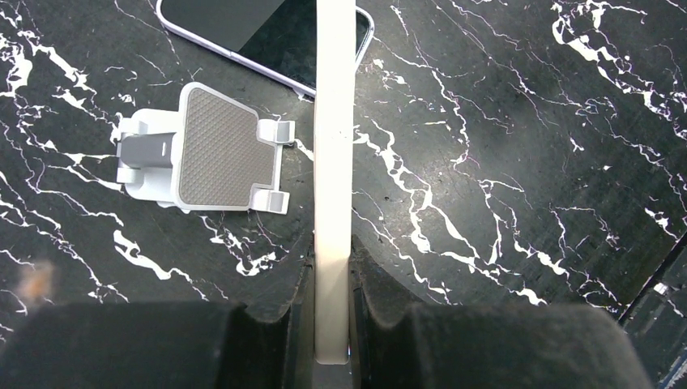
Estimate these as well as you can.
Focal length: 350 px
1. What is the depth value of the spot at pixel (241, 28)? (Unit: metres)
0.256 metres
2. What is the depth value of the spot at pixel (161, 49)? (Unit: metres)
0.261 metres
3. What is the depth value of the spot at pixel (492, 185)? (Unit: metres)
0.291 metres
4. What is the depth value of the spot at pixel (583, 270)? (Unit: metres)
0.301 metres
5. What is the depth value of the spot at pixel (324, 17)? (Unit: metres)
0.105 metres
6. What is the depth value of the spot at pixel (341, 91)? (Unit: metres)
0.108 metres
